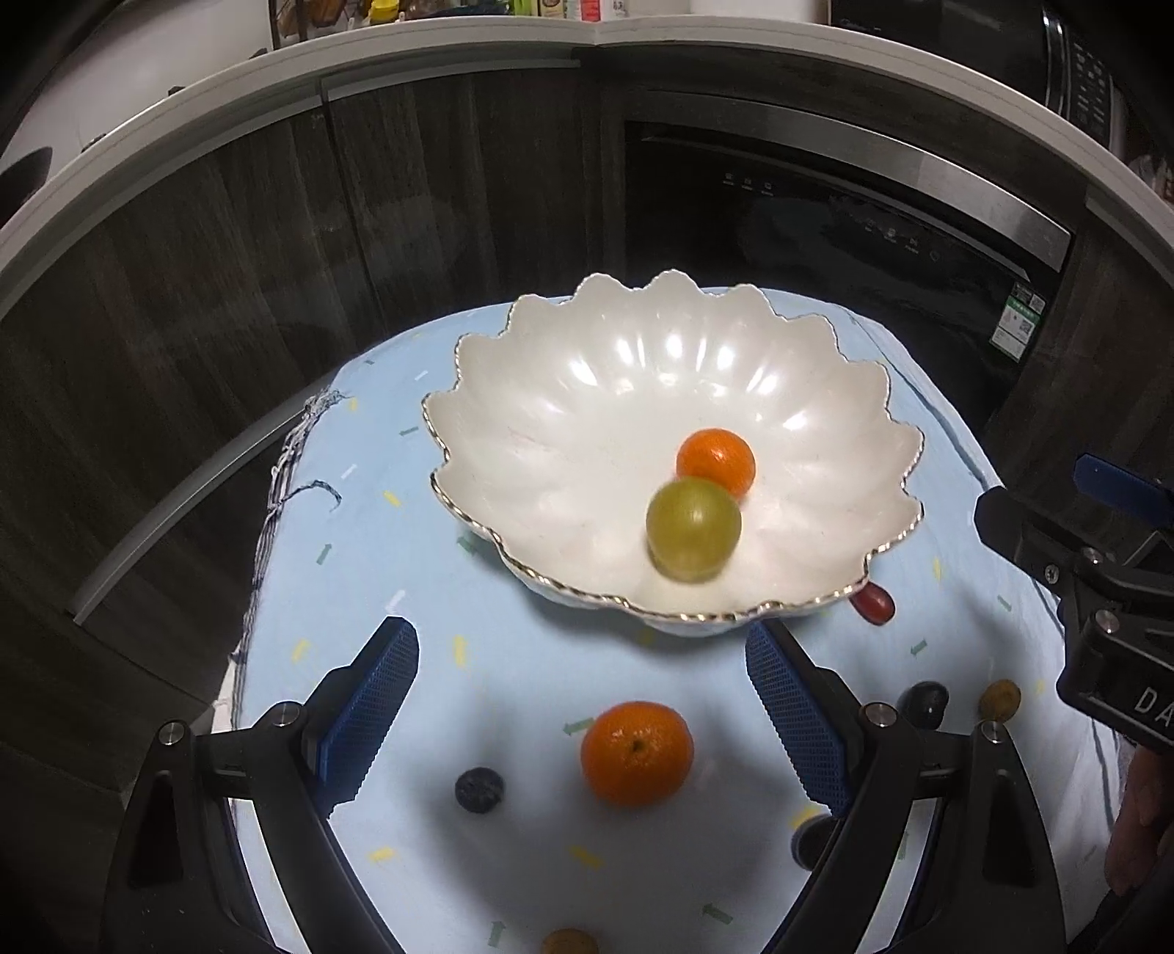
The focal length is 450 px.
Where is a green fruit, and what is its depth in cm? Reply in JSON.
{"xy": [695, 518], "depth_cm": 19.9}
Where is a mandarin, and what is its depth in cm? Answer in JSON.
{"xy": [637, 750], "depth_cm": 15.1}
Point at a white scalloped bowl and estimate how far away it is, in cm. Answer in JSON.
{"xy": [560, 428], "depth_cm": 30.3}
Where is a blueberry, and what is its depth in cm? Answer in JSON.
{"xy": [478, 789], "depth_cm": 16.1}
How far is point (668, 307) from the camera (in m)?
0.325
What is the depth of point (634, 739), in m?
0.154
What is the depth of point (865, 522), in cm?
20.5
